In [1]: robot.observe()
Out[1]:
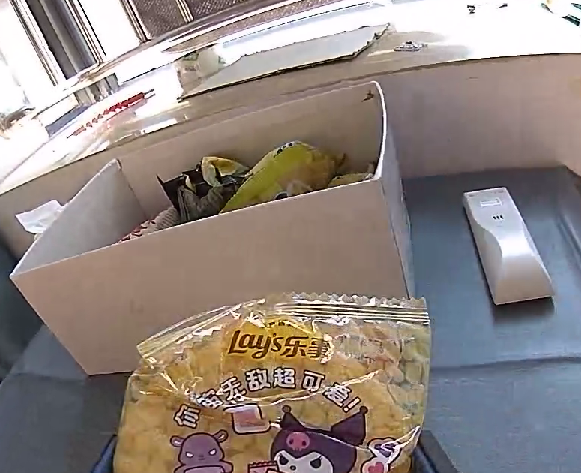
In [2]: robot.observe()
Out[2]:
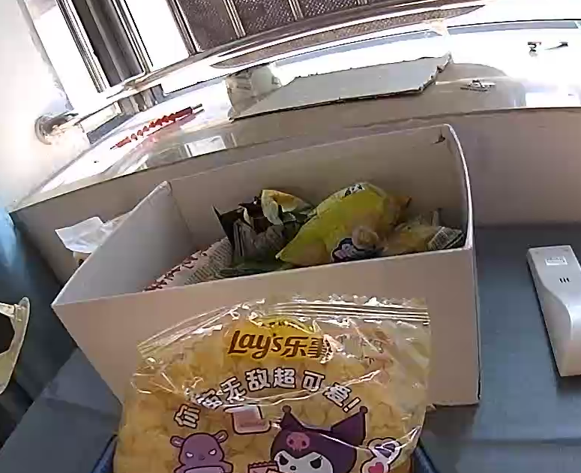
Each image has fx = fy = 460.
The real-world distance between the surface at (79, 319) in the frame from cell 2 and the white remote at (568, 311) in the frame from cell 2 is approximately thirty-five centimetres.
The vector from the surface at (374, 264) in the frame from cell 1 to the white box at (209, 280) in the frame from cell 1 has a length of ten centimetres.
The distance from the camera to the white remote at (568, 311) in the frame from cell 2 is twenty-eight centimetres.
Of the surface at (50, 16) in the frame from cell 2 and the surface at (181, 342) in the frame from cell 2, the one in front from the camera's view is the surface at (181, 342) in the frame from cell 2.
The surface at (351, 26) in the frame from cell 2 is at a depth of eighty-one centimetres.
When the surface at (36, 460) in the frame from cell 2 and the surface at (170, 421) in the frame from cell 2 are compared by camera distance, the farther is the surface at (36, 460) in the frame from cell 2.
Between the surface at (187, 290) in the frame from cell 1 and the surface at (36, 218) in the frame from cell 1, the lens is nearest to the surface at (187, 290) in the frame from cell 1.
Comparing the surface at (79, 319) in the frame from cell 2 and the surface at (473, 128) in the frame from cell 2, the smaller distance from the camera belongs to the surface at (79, 319) in the frame from cell 2.
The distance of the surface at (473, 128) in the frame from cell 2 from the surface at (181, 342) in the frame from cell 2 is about thirty-eight centimetres.
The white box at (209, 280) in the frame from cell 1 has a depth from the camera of twenty-nine centimetres.
